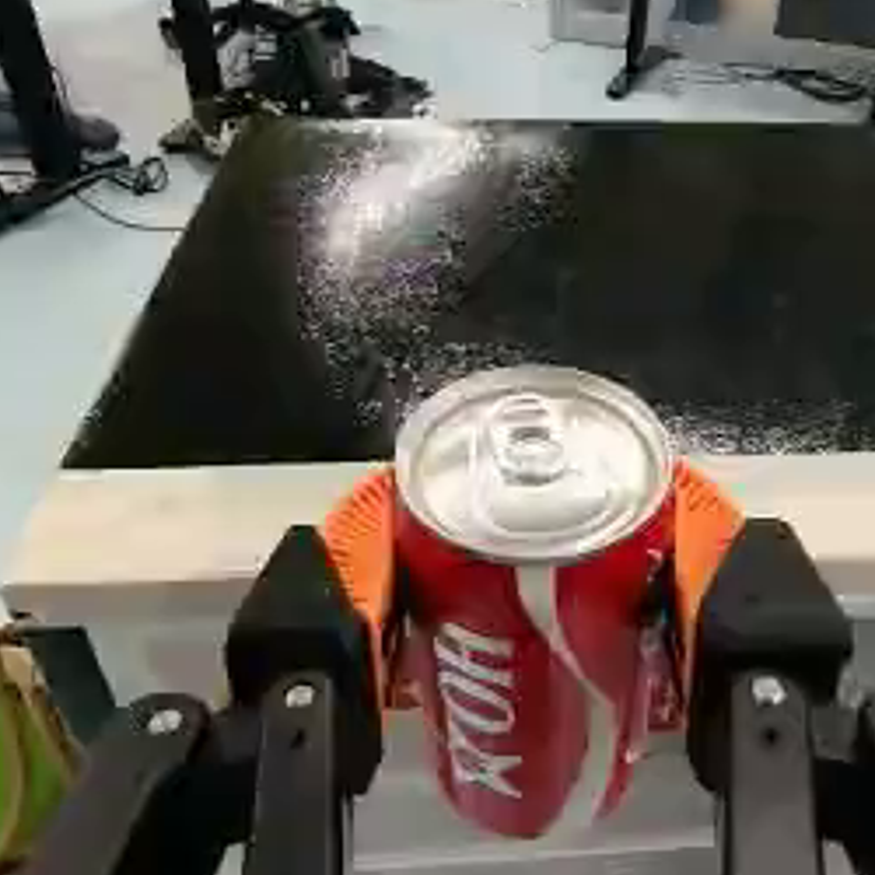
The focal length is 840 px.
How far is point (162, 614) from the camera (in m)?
0.26
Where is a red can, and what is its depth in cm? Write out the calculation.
Location: (551, 684)
Opposite edges: (411, 602), (645, 602)
Span in pixels = 645 − 411 = 234 px
Physical span ≈ 4.7 cm
Depth = focal length × physical span / span in pixels = 840 × 4.7 / 234 = 16.9 cm
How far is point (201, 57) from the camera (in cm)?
235.3
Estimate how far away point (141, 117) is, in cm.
264.5
